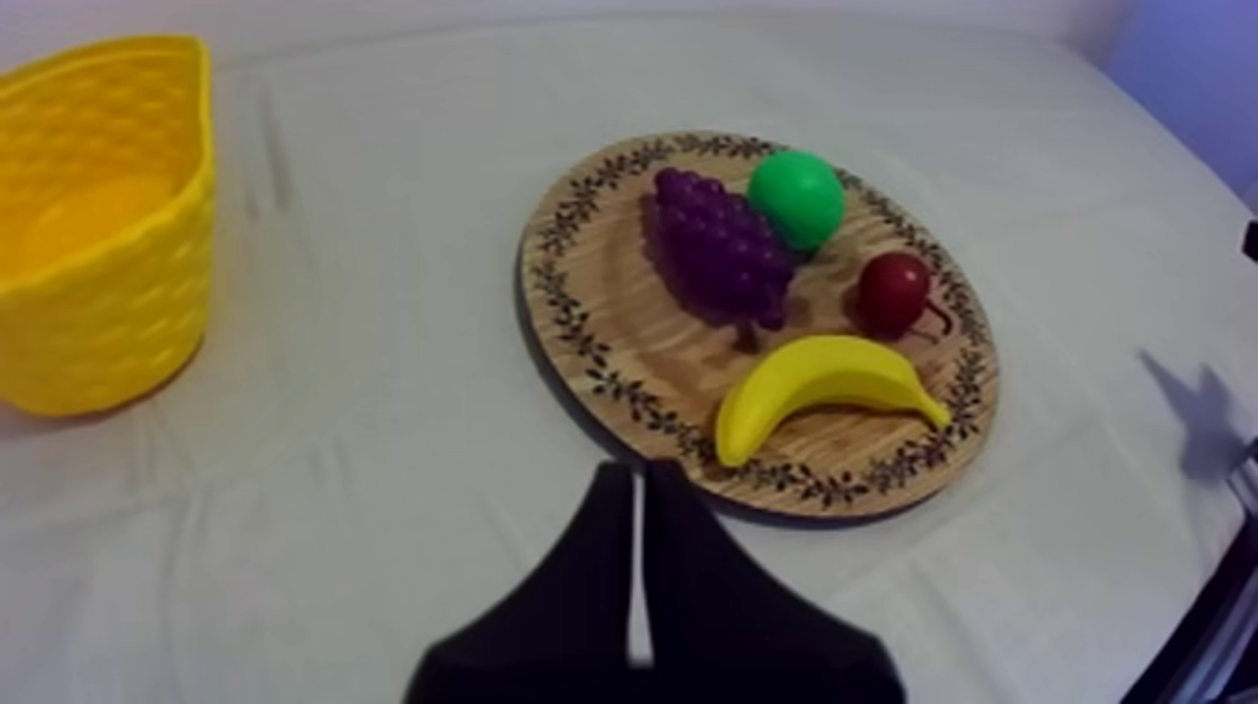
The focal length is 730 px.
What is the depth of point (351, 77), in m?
0.56
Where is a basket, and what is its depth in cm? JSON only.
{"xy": [94, 214], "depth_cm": 39.0}
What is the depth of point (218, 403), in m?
0.34
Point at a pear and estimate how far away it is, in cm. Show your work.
Position in the image: (798, 195)
Endpoints: (767, 158), (833, 235)
Span in the image = √((833 - 767)² + (235 - 158)²) = 101 px
Physical span ≈ 6.8 cm
Depth = focal length × physical span / span in the image = 730 × 6.8 / 101 = 49.1 cm
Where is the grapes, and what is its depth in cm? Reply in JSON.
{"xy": [723, 246], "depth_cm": 41.7}
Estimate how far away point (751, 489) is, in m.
0.36
